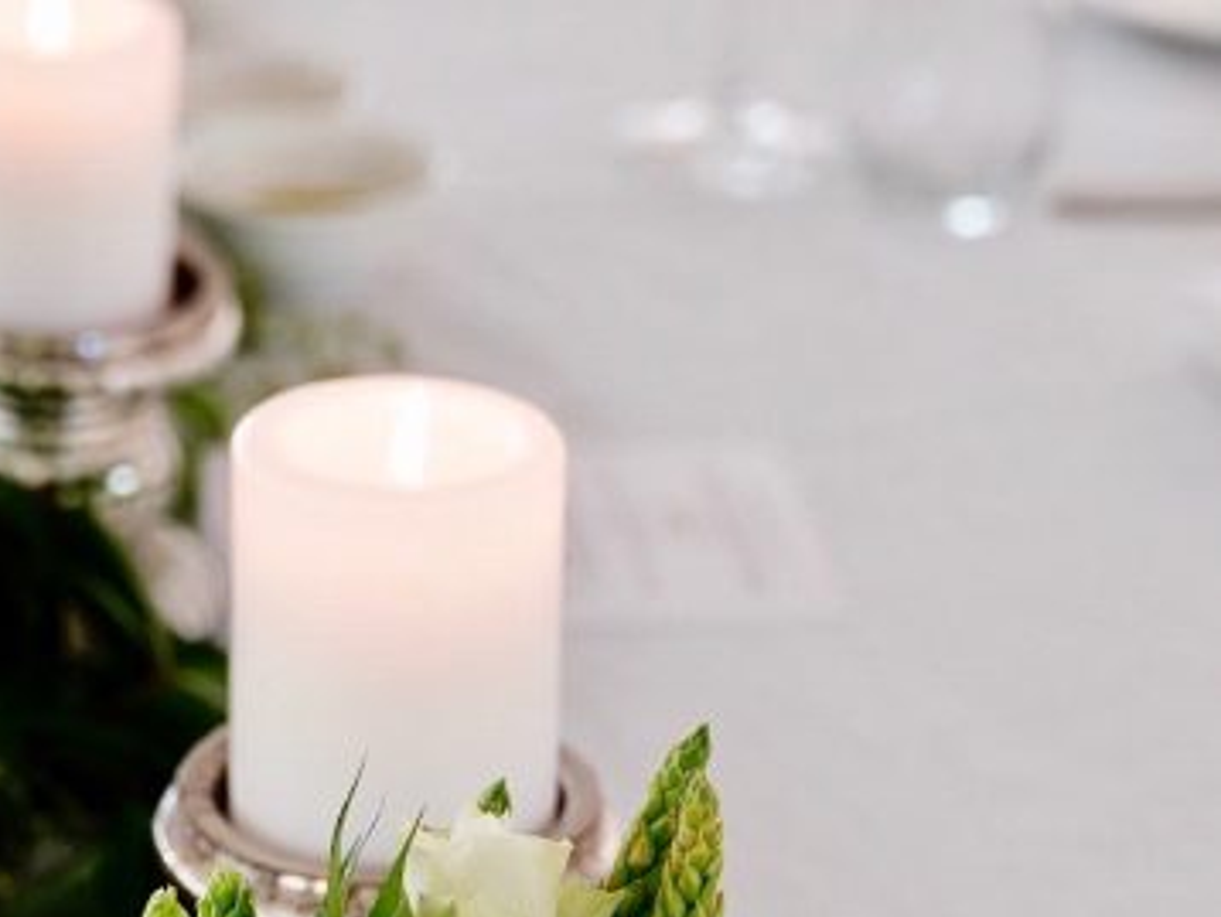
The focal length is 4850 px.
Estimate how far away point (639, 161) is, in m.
1.640
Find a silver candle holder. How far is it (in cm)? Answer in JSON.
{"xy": [305, 881], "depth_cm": 97.5}
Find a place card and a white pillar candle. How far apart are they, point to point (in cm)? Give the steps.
Place card: at (694, 540), depth ≈ 137.7 cm
White pillar candle: at (393, 608), depth ≈ 96.7 cm
Difference across the image ≈ 10.8 cm
Depth difference = 137.7 − 96.7 = 41.0 cm
Straight-line distance = √(difference across the image² + depth difference²) = √(10.8² + 41.0²) = 42.4 cm
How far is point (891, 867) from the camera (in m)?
1.204
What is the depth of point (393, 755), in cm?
97.8
